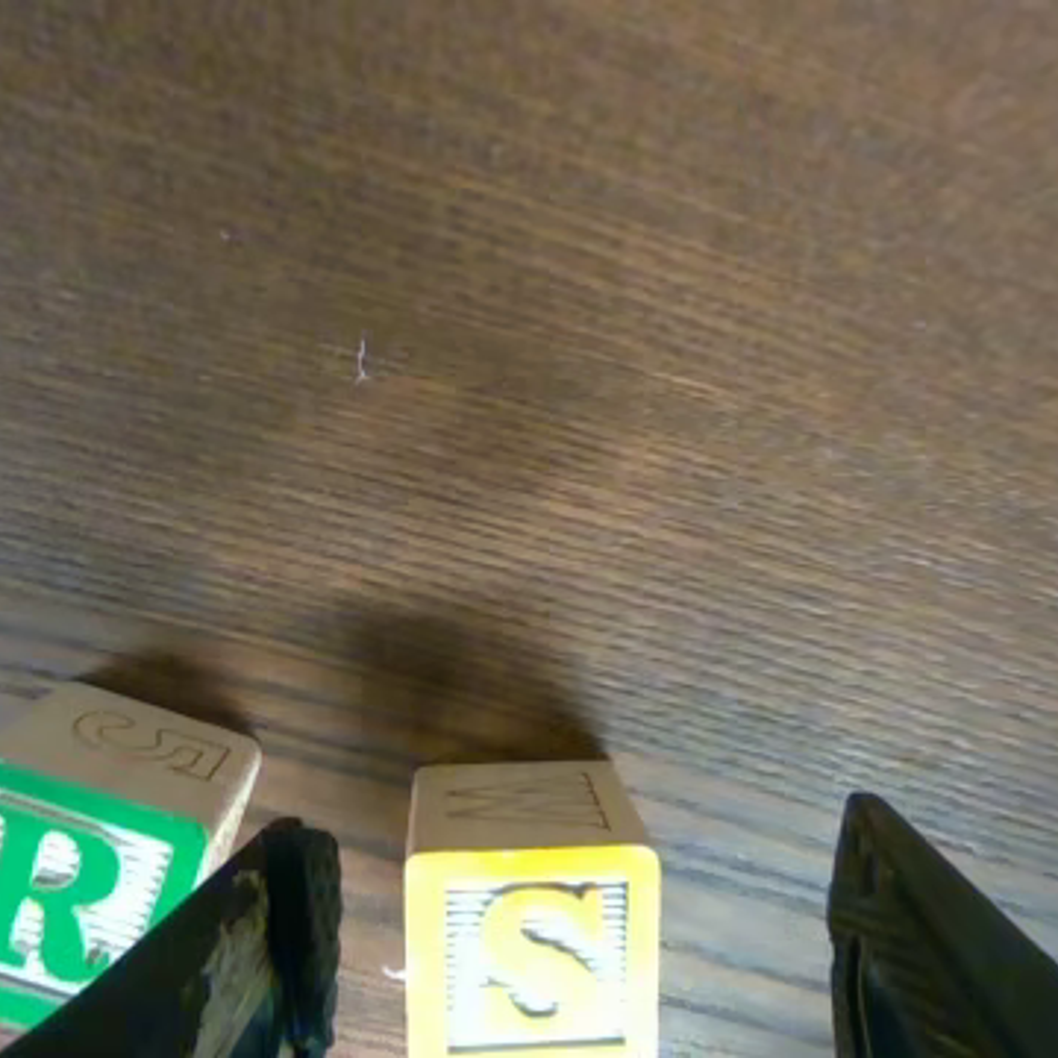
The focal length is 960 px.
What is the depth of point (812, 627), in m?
0.147
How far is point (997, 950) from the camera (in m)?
0.066
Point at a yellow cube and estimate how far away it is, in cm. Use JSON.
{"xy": [533, 868], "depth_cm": 11.4}
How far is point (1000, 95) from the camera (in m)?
0.142
